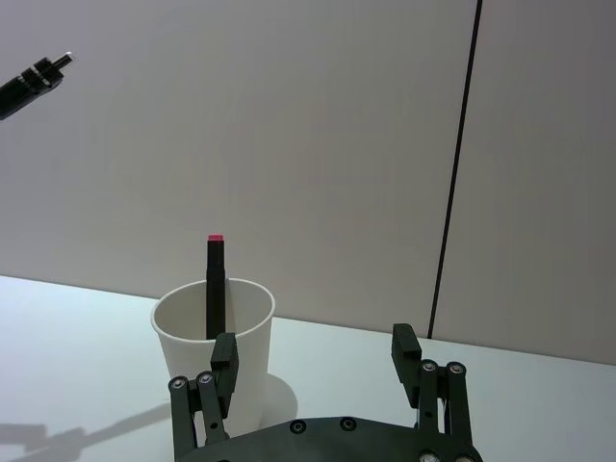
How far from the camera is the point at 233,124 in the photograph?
0.40 meters

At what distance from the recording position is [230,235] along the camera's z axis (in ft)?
1.47

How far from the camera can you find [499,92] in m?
0.34

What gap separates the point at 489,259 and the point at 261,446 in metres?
0.34

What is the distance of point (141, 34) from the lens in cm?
39.6

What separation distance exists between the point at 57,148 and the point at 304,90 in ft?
1.06

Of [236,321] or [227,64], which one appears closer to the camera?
[236,321]

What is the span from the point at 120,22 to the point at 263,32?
0.16 m

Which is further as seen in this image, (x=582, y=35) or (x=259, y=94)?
(x=259, y=94)

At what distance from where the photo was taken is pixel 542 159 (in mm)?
343

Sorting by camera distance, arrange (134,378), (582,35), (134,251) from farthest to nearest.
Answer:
(134,251) > (134,378) > (582,35)

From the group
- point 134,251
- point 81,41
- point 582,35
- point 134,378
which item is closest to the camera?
point 582,35

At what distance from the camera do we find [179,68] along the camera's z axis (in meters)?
0.40

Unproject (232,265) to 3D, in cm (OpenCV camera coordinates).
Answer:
(-8.9, 4.1, 46.1)

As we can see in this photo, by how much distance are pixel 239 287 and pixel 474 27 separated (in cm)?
30.1

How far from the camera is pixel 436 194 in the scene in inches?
14.82

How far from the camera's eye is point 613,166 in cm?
33.1

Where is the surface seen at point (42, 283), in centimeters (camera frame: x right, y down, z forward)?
(-36.9, 7.3, 52.7)

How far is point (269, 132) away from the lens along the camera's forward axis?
39.8cm

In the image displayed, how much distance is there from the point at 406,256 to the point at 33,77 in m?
0.34

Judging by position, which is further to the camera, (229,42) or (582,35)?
(229,42)

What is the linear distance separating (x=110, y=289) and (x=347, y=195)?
0.35 meters

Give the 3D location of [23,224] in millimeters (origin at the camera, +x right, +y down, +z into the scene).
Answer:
(-388, -9, 517)
